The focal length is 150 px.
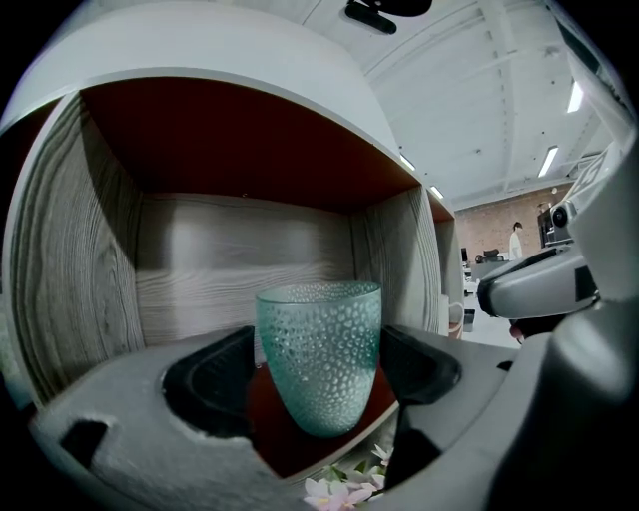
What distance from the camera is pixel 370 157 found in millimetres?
116

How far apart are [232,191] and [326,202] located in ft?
0.41

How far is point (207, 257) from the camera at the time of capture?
0.459 ft

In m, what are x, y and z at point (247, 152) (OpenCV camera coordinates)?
(-0.057, -0.080, 0.097)

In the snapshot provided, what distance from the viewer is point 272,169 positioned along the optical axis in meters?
0.12

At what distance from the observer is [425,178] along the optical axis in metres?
2.67

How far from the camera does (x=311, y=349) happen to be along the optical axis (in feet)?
0.26

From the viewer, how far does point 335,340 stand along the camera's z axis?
78 mm

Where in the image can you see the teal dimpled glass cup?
[319,333]

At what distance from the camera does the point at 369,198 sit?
0.20 m

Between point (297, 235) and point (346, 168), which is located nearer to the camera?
point (346, 168)

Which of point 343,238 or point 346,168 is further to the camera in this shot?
point 343,238

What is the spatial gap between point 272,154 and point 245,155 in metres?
0.02

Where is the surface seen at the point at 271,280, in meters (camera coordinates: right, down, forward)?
(-0.060, 0.032, 0.178)

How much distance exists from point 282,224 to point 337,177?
3.66 inches

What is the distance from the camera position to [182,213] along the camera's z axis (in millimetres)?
127

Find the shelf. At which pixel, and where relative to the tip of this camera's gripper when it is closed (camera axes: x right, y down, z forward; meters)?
(239, 249), offset (-0.101, -0.060, 0.051)

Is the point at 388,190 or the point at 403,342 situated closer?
the point at 403,342

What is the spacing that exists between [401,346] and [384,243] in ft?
0.50
